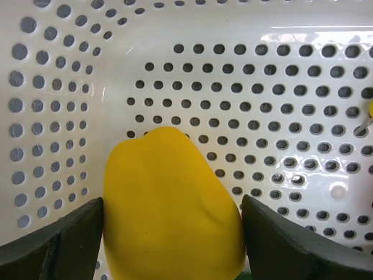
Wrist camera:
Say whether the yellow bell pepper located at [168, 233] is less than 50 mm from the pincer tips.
yep
